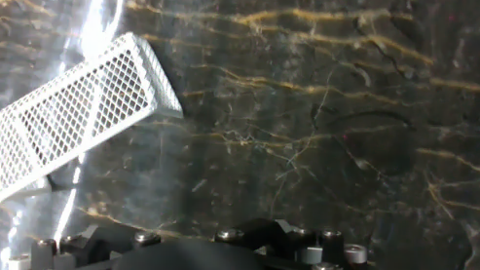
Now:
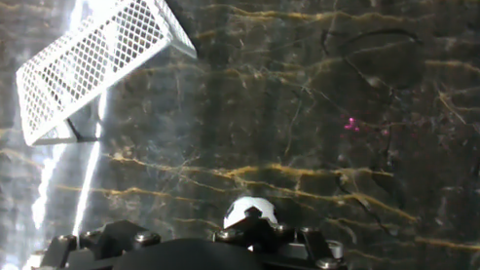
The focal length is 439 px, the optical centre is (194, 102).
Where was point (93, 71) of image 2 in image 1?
[74, 123]
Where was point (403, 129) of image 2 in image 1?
[388, 217]
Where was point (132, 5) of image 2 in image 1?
[122, 56]
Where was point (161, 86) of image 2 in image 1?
[143, 142]
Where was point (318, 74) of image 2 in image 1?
[306, 149]
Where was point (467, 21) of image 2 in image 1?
[463, 113]
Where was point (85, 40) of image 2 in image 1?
[69, 86]
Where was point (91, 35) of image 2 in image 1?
[76, 82]
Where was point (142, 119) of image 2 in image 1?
[121, 175]
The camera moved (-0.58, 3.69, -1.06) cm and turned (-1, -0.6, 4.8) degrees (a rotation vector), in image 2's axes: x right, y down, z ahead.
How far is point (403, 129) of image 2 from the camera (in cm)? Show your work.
Same point in image 1: (388, 217)
Lens distortion: small
Corrected for the turn = (388, 217) rotated by (1, 0.6, -4.8) degrees = (401, 193)
Parallax in y = 193 - 129 = 64 px
Pixels from centre = 193 - 102 = 91 px
Depth = (focal length * move down - pixels from centre * move ahead) / parallax = (439 * 3.69 - 91 * (-1.06)) / 64 = (1619.91 - (-96.46)) / 64 = 1716.37 / 64 = 26.8 cm
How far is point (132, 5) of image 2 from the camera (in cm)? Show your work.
Same point in image 1: (122, 56)
Lens distortion: small
Corrected for the turn = (122, 56) rotated by (1, 0.6, -4.8) degrees = (123, 54)
Parallax in y = 54 - 5 = 49 px
Pixels from centre = 54 - 102 = -48 px
Depth = (focal length * move down - pixels from centre * move ahead) / parallax = (439 * 3.69 - (-48) * (-1.06)) / 49 = (1619.91 - 50.88) / 49 = 1569.03 / 49 = 32.0 cm
